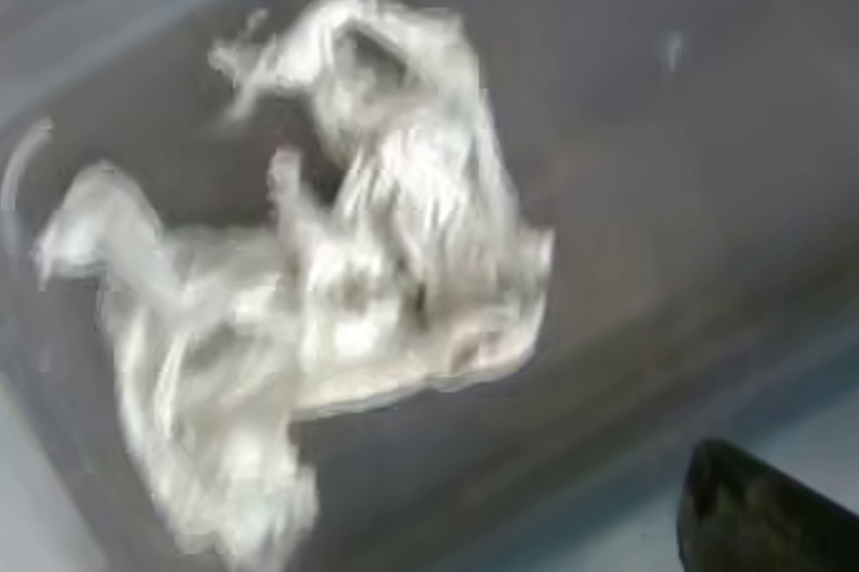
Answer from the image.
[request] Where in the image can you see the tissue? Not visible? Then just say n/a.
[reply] (x=328, y=279)
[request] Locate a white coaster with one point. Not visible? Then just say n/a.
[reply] n/a
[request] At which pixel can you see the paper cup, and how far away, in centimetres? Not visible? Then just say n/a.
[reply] n/a
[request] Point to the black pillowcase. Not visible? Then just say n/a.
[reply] n/a
